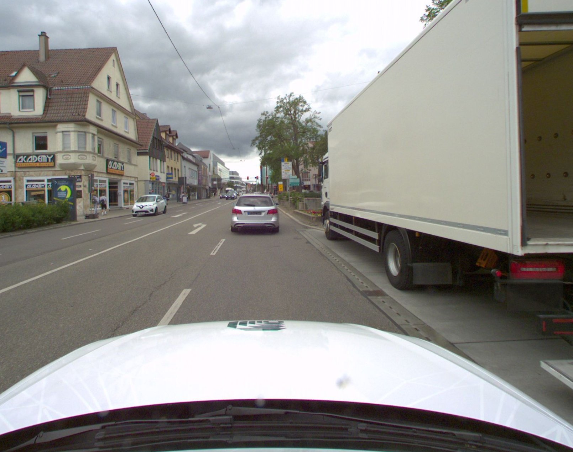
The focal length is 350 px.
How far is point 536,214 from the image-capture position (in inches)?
219

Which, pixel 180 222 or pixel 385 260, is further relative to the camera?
pixel 180 222

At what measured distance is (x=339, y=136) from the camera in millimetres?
8432

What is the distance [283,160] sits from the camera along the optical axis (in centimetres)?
4874

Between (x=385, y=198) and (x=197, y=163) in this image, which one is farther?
(x=197, y=163)

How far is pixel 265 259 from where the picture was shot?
7703 mm

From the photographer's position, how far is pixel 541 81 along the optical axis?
5796 mm

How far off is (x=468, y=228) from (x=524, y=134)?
12.6 feet

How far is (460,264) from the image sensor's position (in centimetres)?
536

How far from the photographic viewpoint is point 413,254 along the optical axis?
17.1 ft

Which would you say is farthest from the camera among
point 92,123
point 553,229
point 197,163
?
point 197,163

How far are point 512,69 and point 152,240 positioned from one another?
33.1ft

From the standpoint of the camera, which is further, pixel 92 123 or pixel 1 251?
pixel 92 123

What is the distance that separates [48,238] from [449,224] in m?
13.2

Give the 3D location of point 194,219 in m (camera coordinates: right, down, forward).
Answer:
(-5.47, -0.41, 19.68)

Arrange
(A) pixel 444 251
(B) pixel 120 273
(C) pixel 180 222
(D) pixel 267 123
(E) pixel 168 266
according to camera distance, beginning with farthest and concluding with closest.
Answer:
(D) pixel 267 123 > (C) pixel 180 222 > (E) pixel 168 266 > (B) pixel 120 273 > (A) pixel 444 251

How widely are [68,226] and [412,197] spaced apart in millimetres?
17961

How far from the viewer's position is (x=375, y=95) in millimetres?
5896

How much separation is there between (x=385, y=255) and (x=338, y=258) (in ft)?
7.08

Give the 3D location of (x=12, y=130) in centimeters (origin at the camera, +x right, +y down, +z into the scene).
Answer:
(-2101, -712, 2375)

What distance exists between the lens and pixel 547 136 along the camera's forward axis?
5847mm

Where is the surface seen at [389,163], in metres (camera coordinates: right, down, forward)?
(1.56, -0.99, 5.51)

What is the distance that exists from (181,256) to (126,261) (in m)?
1.22
